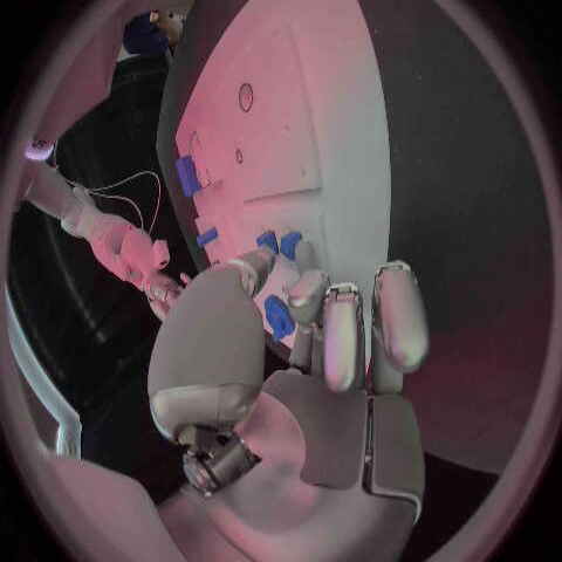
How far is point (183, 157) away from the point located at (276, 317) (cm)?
28.0 cm.
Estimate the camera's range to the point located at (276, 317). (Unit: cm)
23.8 cm.
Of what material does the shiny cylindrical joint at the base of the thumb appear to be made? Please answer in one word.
Metal
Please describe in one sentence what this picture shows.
A grey robotic hand is held over a pale work surface on which several blue objects lie, with another robotic arm visible to the left.
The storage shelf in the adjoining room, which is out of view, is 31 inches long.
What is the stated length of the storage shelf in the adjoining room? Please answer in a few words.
31 inches
